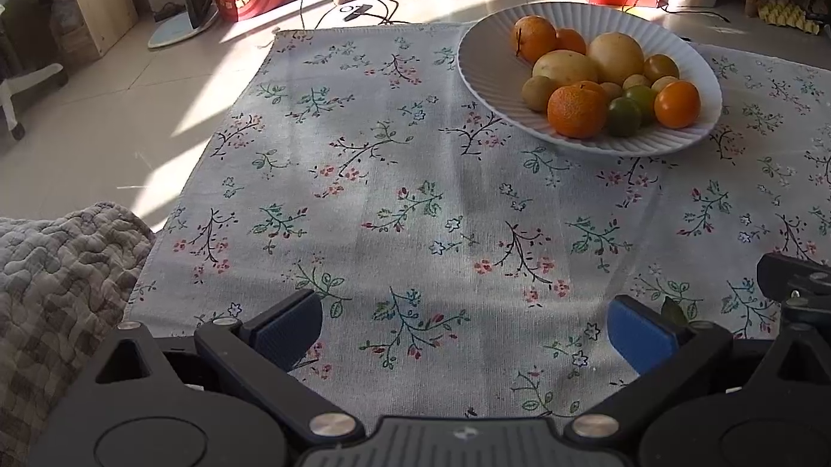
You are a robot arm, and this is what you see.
(1) Between the smooth orange fruit near (576, 109) and the image centre, which has the smaller pixel x-coordinate, the object or the centre?
Solution: The centre.
(2) In pixel coordinates with the origin at the top-left and y increasing downward, which has the larger y value: the smooth orange fruit near (576, 109) or the rough orange near (533, 33)?
Solution: The smooth orange fruit.
